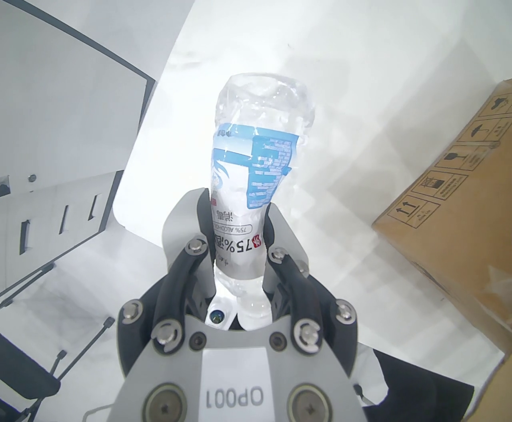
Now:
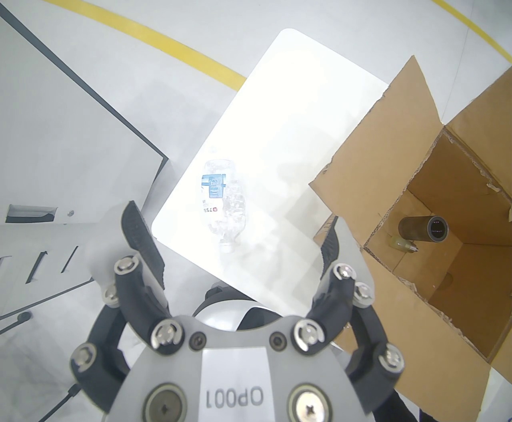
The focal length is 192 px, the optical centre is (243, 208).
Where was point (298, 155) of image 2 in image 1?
[365, 66]
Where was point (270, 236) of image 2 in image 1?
[299, 220]
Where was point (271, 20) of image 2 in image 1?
out of view
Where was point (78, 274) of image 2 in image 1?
[80, 231]
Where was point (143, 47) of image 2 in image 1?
out of view
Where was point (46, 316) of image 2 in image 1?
[68, 264]
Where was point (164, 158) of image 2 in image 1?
[148, 81]
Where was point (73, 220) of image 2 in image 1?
[39, 185]
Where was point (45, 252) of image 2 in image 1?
[27, 221]
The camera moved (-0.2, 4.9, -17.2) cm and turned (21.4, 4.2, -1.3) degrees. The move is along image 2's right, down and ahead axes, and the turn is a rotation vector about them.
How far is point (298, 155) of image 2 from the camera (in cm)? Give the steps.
Same point in image 1: (365, 66)
Lens distortion: too large to triangulate
Depth by eye ~ 41.9 cm
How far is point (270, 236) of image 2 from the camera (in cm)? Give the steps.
Same point in image 1: (299, 220)
Lens distortion: small
With the camera's turn undone = (299, 220) rotated by (-21.4, -4.2, 1.3) degrees = (288, 298)
Parallax in y = 298 - 236 = 62 px
Pixels from centre = 298 - 208 = 90 px
Depth = (focal length * move down - pixels from centre * move ahead) / parallax = (192 * 4.9 - 90 * (-17.2)) / 62 = (940.8 - (-1548)) / 62 = 2488.8 / 62 = 40.1 cm
